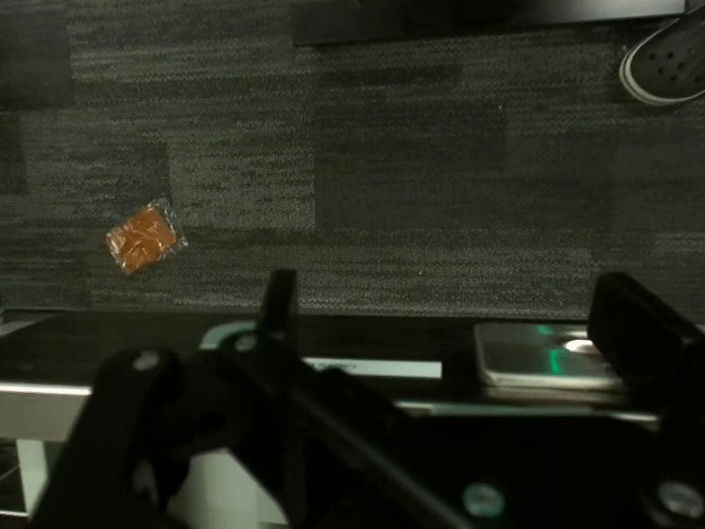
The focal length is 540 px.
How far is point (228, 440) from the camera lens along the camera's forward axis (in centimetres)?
11.6

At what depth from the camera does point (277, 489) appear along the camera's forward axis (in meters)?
0.104

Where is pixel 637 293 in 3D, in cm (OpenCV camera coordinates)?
(7.5, 0.8, 14.2)

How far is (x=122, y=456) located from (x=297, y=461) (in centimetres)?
3.0

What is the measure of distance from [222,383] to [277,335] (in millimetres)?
18

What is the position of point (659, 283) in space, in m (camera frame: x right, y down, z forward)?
(0.457, 0.029, 0.807)

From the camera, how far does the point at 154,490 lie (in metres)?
0.081

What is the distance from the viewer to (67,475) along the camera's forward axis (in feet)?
0.255

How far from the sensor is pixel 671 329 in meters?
0.126

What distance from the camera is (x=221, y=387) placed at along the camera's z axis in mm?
111

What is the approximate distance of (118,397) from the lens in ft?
0.310

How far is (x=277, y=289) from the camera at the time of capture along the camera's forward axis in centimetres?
14.1

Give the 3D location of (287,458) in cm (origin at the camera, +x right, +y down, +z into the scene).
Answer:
(-1.2, 3.5, 9.8)

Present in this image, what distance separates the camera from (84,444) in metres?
0.084

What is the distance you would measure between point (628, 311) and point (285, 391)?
98 mm

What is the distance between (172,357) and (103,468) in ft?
0.101

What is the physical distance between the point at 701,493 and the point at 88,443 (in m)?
0.087
